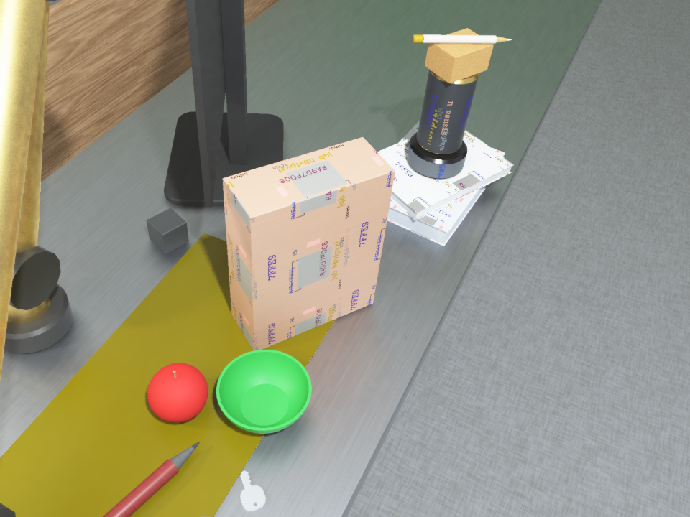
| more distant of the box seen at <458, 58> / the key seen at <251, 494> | The box. |
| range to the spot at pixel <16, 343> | 29.7 in. |
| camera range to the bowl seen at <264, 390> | 29.8 in. |
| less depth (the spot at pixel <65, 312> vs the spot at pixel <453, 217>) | The spot at pixel <65, 312>. |
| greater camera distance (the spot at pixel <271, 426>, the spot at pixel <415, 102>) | The spot at pixel <415, 102>. |
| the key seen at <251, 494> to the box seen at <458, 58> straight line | 22.2 in. |
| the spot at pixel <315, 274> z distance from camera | 29.8 in. |
